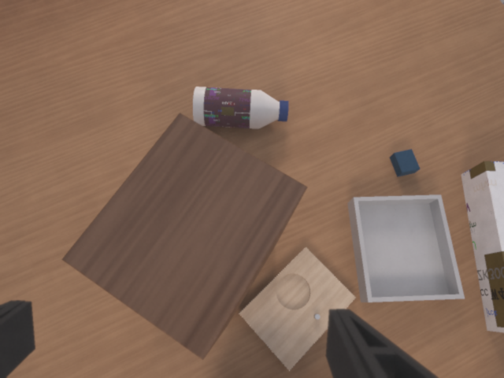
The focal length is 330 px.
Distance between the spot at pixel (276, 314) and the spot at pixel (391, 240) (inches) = 7.3
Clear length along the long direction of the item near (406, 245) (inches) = 4.9
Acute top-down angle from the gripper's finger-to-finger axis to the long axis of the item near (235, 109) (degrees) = 1
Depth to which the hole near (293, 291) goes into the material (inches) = 0.2
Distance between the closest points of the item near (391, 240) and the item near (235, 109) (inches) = 5.7
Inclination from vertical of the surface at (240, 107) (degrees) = 62
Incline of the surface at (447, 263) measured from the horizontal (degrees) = 90
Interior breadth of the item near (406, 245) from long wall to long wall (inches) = 4.3
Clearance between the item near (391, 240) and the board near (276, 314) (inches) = 0.4
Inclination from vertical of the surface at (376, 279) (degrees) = 90
